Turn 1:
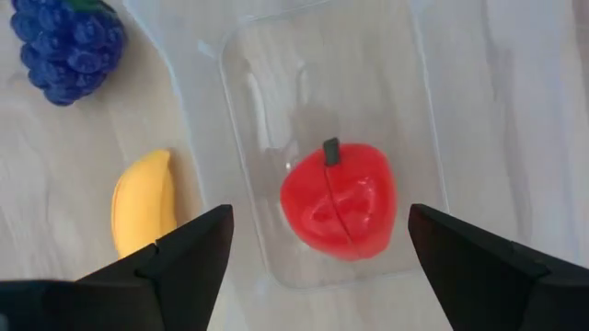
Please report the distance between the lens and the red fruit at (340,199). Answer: approximately 12.8cm
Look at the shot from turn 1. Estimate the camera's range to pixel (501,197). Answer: approximately 17.8cm
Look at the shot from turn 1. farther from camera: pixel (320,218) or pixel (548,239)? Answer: pixel (548,239)
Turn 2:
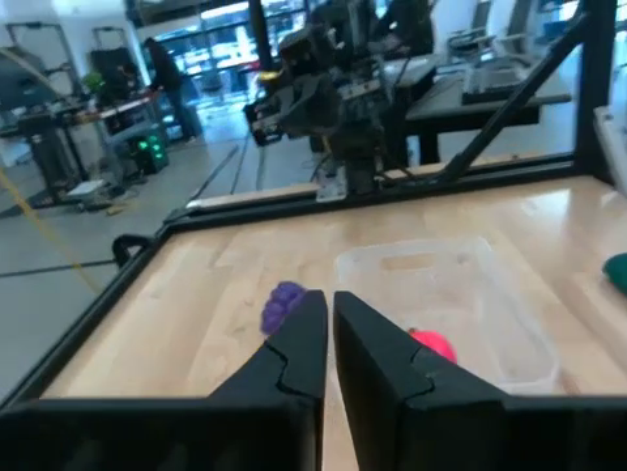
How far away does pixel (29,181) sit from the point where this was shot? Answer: approximately 509.4cm
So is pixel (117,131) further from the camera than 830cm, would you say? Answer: no
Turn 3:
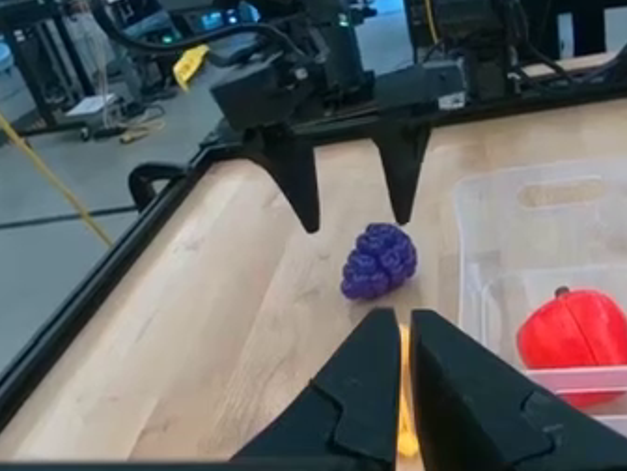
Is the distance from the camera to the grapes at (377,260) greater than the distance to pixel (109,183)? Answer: no
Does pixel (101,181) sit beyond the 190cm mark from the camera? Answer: yes
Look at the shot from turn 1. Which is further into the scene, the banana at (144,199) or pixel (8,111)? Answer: pixel (8,111)
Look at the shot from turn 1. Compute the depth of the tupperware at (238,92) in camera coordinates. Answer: approximately 18.1cm
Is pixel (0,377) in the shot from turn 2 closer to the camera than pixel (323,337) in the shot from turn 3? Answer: no
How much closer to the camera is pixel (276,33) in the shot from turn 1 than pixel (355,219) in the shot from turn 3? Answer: 39.1cm
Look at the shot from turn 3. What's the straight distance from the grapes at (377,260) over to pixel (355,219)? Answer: approximately 13.9cm
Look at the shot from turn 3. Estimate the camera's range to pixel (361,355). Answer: approximately 8.4cm
